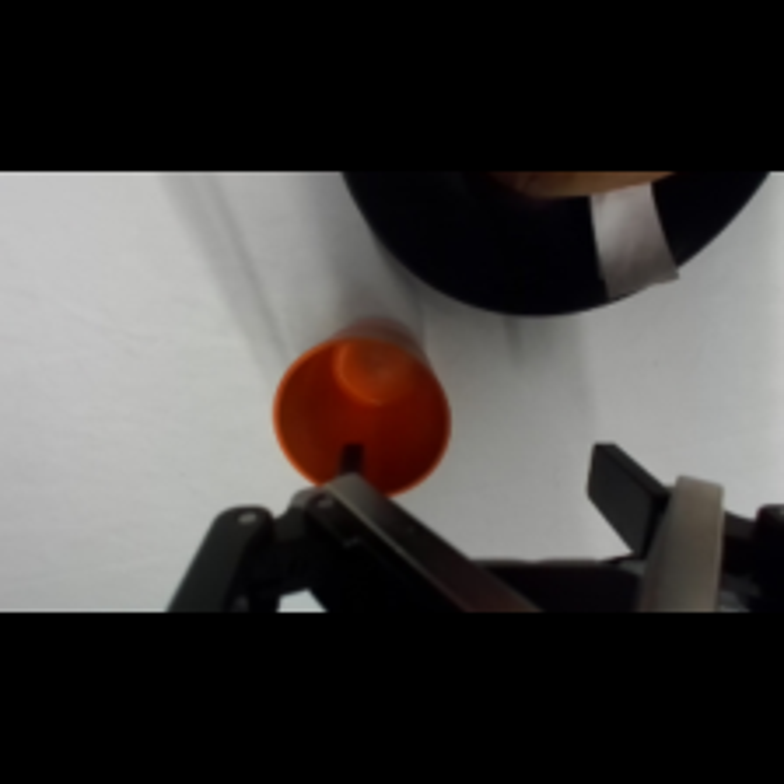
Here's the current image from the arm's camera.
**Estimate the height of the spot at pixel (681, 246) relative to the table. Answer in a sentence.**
It's 5.4 cm up.

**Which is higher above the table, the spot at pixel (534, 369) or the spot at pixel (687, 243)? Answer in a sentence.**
The spot at pixel (687, 243) is higher.

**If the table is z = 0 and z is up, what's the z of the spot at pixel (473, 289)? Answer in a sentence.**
It's 5.4 cm up.

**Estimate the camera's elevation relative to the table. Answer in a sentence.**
The camera is at 24.8 cm.

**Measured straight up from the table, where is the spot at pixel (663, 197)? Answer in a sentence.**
It's 3.4 cm up.

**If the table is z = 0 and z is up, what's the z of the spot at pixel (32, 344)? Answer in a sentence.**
Its height is 0.0 cm.

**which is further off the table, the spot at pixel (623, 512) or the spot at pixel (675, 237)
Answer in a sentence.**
The spot at pixel (623, 512) is higher.

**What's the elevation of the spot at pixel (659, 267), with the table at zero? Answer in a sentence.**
Its height is 6.0 cm.

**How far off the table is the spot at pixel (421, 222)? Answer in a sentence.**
Its height is 3.5 cm.

